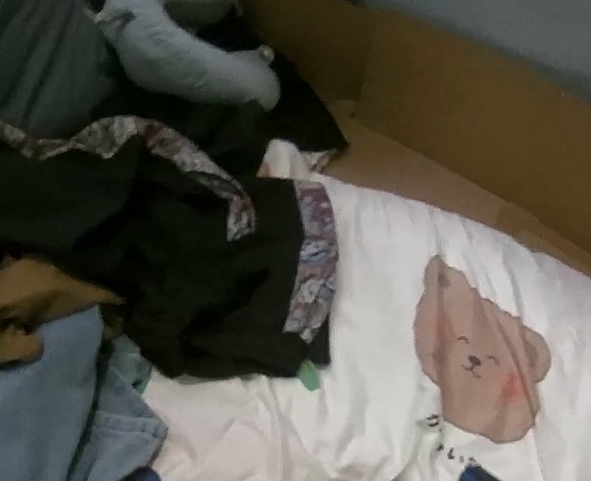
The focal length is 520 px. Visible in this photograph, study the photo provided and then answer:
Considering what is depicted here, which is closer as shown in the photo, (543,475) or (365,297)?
(543,475)

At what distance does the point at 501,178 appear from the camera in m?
0.767

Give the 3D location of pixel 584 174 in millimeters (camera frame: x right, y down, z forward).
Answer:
(405, -111, 665)

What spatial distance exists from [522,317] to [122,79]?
2.027 feet

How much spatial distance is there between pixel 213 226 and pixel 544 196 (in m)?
0.490

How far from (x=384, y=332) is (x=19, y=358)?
405 millimetres

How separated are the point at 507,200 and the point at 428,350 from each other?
32.5 cm

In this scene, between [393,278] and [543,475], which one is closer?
[543,475]

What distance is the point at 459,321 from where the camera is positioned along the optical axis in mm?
627

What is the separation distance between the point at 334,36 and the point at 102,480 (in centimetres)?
69.5

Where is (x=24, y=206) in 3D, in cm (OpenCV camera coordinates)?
(-27.2, -4.5, 48.2)

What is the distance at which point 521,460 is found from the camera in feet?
1.711

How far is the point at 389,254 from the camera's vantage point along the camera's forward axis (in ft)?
2.232

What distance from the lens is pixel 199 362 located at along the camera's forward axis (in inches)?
21.55

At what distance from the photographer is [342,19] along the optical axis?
2.489 ft

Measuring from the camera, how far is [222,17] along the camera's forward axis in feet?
2.555

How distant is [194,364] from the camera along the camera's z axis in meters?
0.545

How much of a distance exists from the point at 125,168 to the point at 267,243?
0.608 ft

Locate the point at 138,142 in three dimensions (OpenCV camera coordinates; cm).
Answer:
(-18.2, -12.0, 59.2)

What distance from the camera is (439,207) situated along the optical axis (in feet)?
2.567
